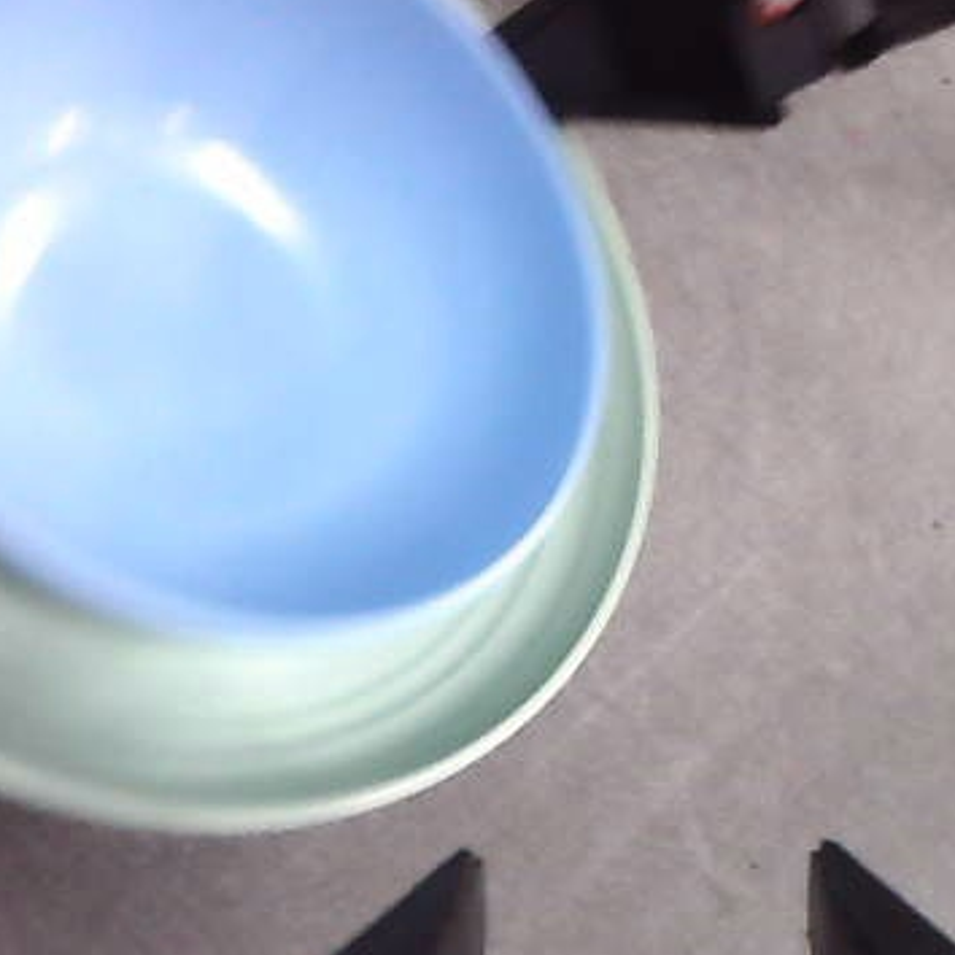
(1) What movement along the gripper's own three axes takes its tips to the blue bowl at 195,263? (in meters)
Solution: 0.096 m left, 0.045 m up, 0.160 m forward
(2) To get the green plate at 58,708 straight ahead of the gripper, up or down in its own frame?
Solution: down
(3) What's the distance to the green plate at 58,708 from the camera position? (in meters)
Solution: 0.210 m
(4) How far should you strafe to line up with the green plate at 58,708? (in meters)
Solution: 0.102 m left
